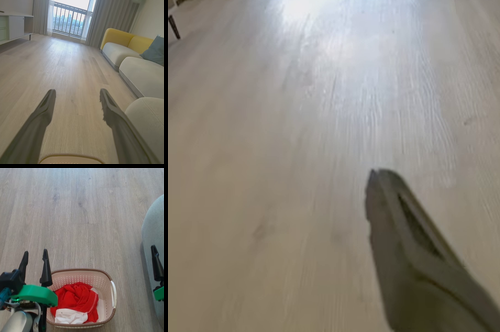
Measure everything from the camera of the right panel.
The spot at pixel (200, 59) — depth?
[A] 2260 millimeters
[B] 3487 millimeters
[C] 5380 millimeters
A

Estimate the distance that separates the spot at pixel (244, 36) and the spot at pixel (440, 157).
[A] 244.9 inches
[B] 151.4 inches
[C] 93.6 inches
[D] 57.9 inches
D

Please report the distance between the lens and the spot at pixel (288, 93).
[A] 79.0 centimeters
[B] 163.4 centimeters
B

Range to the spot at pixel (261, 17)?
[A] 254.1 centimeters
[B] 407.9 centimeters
A

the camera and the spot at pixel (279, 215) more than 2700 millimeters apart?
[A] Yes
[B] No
B

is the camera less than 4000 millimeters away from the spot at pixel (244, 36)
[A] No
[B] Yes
B

